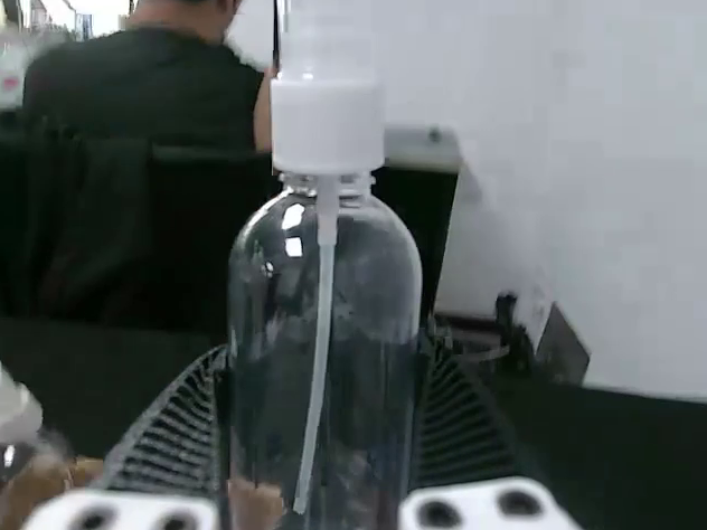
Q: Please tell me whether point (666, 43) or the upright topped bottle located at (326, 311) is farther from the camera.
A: point (666, 43)
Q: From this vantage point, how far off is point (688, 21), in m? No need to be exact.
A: 0.87 meters
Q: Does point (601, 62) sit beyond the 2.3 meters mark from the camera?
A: no
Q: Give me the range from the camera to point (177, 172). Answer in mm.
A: 586 millimeters
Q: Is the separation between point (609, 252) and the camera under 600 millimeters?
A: no
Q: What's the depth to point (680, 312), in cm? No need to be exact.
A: 86 centimeters
